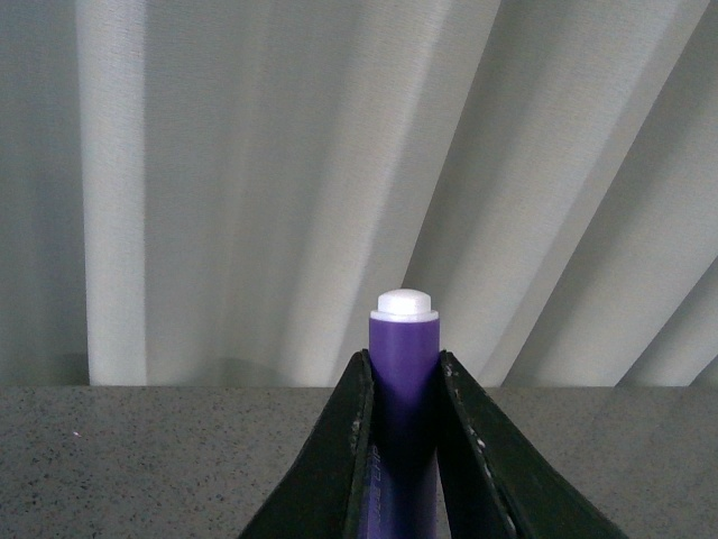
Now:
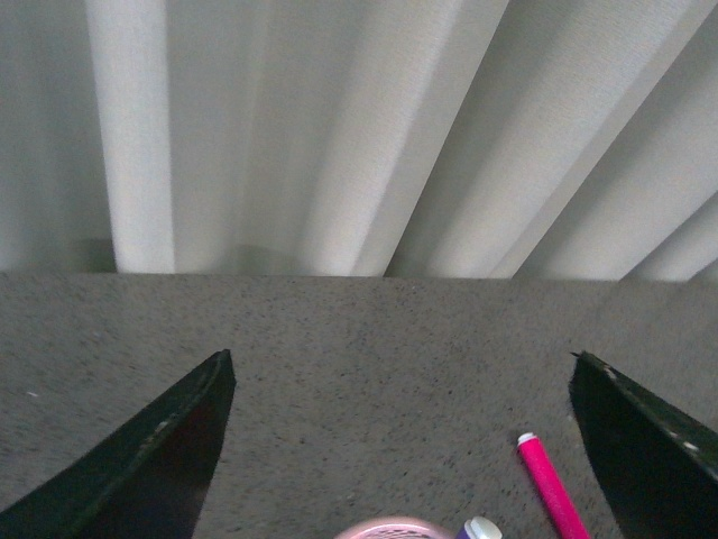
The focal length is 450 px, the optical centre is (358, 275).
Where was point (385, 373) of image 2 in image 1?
hidden
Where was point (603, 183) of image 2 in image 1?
[576, 287]
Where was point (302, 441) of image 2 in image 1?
out of view
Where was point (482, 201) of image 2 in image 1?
[457, 307]
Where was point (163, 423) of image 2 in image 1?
on the gripper
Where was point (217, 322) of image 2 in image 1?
[184, 437]
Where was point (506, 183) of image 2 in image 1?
[477, 289]
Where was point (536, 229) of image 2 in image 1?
[515, 334]
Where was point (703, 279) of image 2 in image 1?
[704, 381]
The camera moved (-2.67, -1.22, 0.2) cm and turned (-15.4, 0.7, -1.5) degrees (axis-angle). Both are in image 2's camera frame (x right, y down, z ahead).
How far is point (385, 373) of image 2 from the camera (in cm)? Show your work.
Match in image 1: hidden, so can't triangulate
Estimated depth ≈ 36.2 cm
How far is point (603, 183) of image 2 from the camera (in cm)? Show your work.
Match in image 1: (576, 287)
Lens distortion: small
Corrected for the turn = (576, 287) rotated by (15.4, -0.7, 1.5) degrees = (576, 170)
Disparity in x = 576 − 603 = -27 px
Pixels from centre = 576 − 358 = 218 px
Depth = (focal length × move right − pixels from centre × move ahead) / disparity = (450 × (-2.67) − 218 × 0.2) / (-27) = (-1201.5 − 43.6) / (-27) = -1245.1 / (-27) = 46.1 cm
